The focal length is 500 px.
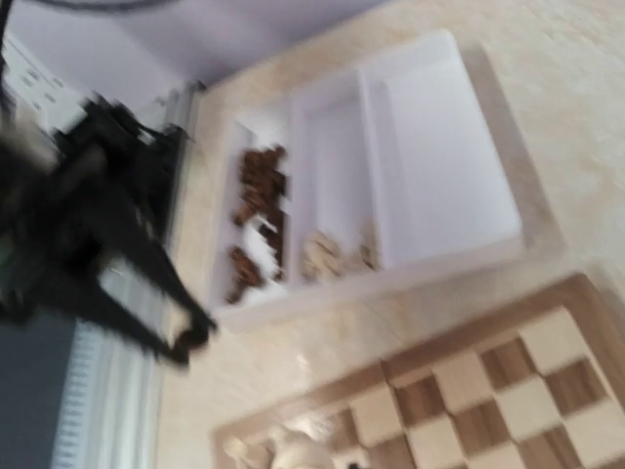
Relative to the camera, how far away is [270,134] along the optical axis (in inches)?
22.69

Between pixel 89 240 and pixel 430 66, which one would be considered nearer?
pixel 89 240

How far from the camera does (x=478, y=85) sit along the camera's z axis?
1.527 ft

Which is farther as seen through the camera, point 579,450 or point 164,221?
point 164,221

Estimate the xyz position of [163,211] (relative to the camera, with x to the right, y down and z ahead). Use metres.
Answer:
(-0.174, -0.028, 0.588)

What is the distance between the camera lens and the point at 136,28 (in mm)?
675

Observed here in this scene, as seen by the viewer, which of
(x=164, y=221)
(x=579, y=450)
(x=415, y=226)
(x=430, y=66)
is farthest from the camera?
(x=164, y=221)

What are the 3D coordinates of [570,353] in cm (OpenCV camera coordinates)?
(15.7, 7.1, 27.2)

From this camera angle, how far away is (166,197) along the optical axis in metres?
0.600

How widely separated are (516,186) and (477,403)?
18.5 centimetres

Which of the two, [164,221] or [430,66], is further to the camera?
[164,221]

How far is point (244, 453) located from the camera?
30.4 centimetres

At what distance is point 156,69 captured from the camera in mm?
737

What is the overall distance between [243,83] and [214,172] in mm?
168

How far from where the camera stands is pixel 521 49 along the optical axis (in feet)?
1.527

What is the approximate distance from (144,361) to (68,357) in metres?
0.125

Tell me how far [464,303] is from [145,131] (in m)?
0.414

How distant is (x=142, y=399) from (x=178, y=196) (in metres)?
0.255

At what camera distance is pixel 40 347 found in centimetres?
55.8

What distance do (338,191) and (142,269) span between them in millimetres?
289

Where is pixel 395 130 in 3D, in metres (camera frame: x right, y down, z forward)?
(0.086, -0.103, 0.481)

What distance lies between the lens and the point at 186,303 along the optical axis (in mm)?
211

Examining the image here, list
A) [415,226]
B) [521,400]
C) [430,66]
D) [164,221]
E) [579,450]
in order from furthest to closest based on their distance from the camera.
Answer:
[164,221]
[430,66]
[415,226]
[521,400]
[579,450]
